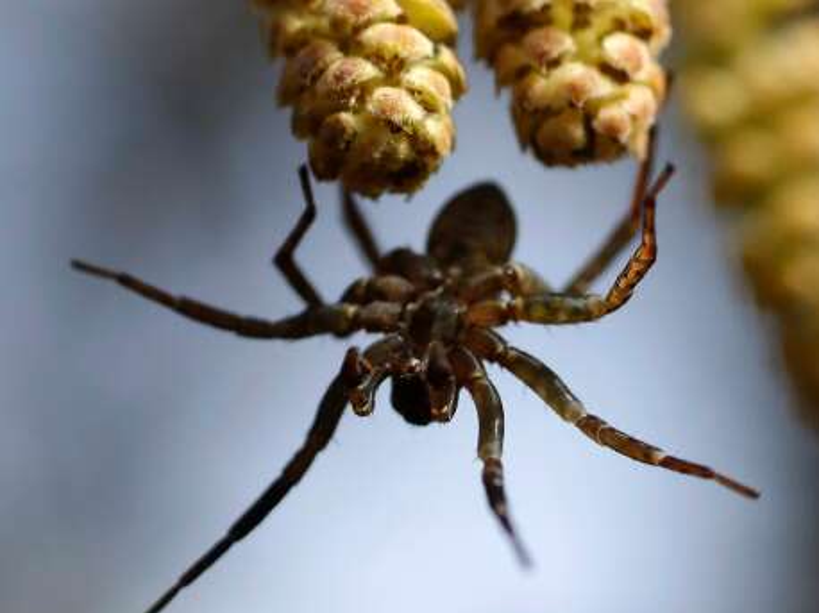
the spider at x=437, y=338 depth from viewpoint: 10 cm
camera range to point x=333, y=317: 10 cm
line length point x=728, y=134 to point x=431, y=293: 2 cm
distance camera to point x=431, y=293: 10 cm
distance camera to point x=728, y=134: 11 cm
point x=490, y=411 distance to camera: 10 cm
